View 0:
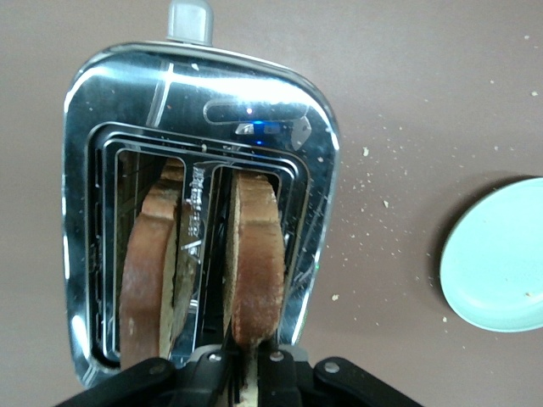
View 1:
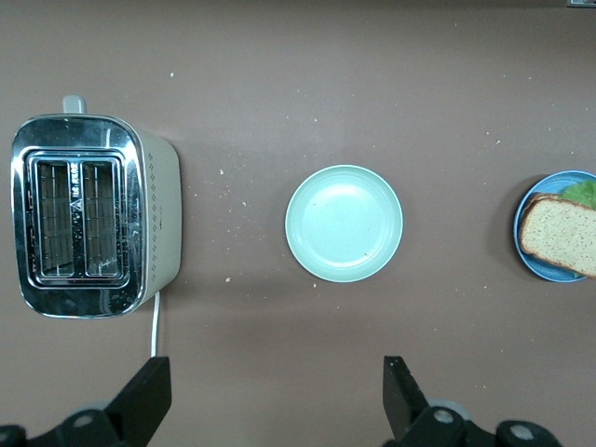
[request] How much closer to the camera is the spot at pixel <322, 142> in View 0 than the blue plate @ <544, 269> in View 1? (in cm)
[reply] 46.8 centimetres
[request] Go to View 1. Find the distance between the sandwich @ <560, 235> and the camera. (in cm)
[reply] Roughly 60.7 centimetres
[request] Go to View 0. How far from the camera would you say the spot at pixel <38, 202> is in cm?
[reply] Roughly 37.1 centimetres
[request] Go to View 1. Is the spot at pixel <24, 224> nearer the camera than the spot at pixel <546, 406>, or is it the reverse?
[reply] The spot at pixel <24, 224>
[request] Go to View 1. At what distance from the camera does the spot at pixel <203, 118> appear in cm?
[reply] Roughly 60.4 centimetres
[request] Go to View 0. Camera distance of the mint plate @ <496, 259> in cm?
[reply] Roughly 39.6 centimetres
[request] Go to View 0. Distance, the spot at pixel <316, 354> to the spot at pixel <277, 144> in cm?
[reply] Roughly 36.6 centimetres
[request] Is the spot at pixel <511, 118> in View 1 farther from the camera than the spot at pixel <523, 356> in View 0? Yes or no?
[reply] Yes
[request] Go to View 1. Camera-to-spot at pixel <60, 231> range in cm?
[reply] Roughly 44.5 centimetres
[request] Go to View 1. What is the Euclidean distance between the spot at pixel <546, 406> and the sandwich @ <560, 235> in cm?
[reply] Roughly 33.6 centimetres
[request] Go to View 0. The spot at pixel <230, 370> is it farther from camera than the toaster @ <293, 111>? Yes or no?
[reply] No
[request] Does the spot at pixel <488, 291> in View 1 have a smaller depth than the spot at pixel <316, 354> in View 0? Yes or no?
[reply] No
